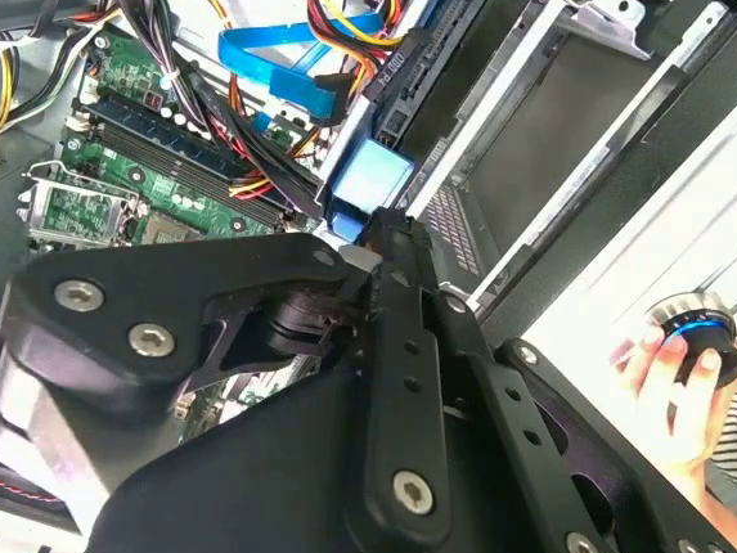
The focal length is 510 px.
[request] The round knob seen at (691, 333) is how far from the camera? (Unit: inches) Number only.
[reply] 15.5
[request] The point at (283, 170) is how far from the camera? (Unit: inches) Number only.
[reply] 10.7
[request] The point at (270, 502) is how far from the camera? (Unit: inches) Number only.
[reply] 2.4
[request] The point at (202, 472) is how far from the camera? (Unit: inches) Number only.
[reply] 2.4
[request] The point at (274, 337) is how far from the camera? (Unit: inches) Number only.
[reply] 4.2
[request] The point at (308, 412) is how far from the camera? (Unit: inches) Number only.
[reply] 3.0
